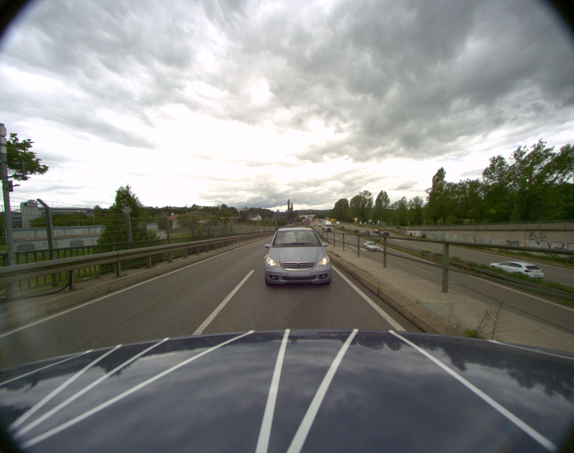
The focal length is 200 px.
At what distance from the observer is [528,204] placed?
141ft

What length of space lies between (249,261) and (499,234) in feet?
143

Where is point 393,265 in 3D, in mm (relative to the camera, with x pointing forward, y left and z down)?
(25405, -13256, 4669)

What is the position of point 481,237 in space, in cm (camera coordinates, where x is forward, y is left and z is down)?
(3667, -3522, 159)

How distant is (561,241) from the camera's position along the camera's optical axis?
84.0 ft

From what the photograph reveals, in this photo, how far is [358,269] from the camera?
23.3 ft

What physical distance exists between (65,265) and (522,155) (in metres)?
68.8

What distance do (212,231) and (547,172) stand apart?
60.6 meters

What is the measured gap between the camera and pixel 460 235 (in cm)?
4128

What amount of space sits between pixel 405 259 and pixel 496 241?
18817mm

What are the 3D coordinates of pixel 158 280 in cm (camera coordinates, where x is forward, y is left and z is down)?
(691, 444, 177)

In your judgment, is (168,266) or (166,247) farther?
(166,247)

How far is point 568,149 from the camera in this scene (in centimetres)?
3722

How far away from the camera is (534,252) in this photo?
2851 cm

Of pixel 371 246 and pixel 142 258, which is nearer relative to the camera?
pixel 142 258

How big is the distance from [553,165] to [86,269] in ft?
216

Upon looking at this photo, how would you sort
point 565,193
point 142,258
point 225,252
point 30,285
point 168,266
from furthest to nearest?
point 565,193 → point 225,252 → point 168,266 → point 142,258 → point 30,285

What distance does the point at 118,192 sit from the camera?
10.8 meters

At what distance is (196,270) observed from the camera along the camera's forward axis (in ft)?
28.1

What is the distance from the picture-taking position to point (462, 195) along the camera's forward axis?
154 ft

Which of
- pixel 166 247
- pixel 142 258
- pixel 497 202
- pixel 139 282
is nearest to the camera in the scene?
pixel 139 282

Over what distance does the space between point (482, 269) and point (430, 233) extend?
34173 millimetres

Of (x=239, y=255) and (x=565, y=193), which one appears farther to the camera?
(x=565, y=193)
